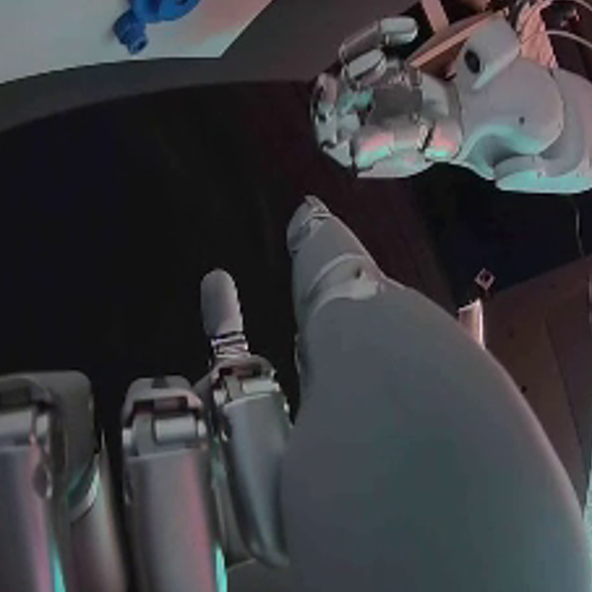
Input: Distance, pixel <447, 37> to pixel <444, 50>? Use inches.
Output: About 2.5 inches
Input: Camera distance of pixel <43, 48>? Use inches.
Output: About 7.0 inches
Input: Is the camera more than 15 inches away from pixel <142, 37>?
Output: No
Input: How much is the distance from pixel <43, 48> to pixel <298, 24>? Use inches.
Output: About 14.2 inches
